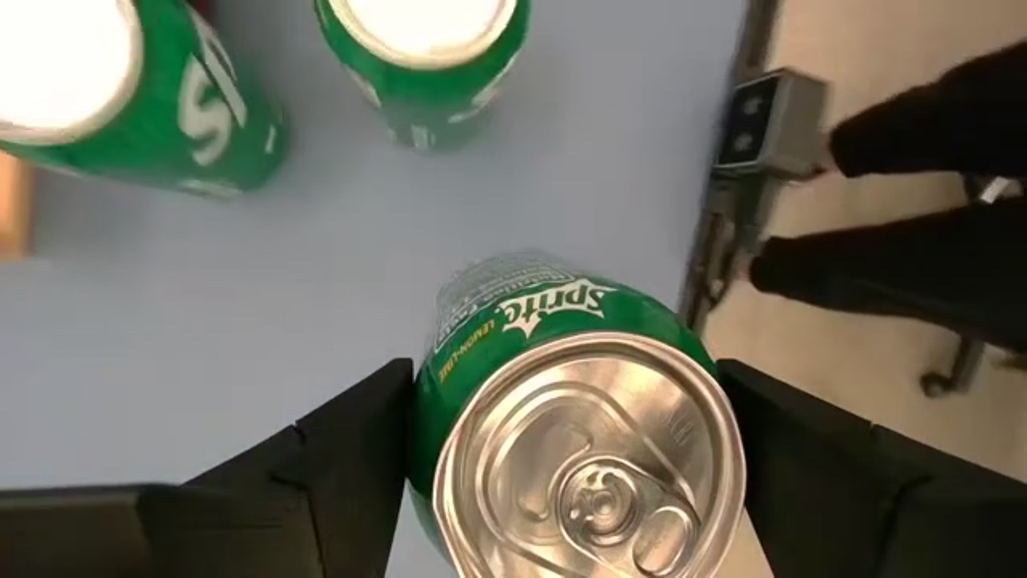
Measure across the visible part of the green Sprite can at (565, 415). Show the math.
Physical span ≈ 5.5 cm
Edge pixels: (414, 415), (732, 415)
Span in pixels = 732 - 414 = 318 px
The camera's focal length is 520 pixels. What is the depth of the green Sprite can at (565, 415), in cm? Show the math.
Distance from the camera = focal length · physical span / span in pixels = 520 · 5.5 / 318 = 9.0 cm
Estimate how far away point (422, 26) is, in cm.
14.0
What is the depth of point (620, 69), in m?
0.27
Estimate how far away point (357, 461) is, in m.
0.07
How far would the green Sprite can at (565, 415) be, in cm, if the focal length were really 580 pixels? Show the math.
Distance from the camera = focal length · physical span / span in pixels = 580 · 5.5 / 318 = 10.0 cm
